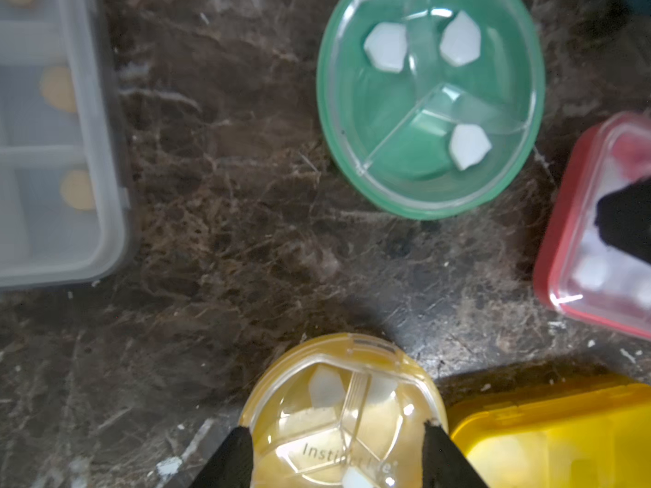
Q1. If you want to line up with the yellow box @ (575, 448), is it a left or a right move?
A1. Right.

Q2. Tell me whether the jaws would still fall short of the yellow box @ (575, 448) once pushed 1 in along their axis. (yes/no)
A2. No.

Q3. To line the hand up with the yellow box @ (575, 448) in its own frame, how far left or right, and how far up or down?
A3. Right by 3.6 in, down by 0.9 in.

